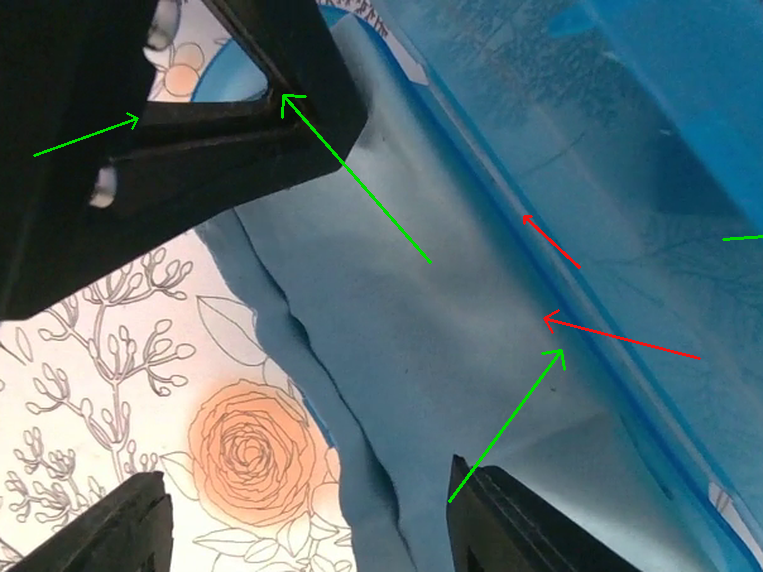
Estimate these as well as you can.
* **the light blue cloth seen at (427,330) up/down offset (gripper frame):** Up by 11 mm.
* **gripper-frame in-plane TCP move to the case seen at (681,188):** Right by 76 mm; up by 45 mm.
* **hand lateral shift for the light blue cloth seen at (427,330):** Right by 25 mm.
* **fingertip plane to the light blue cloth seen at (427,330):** 44 mm.
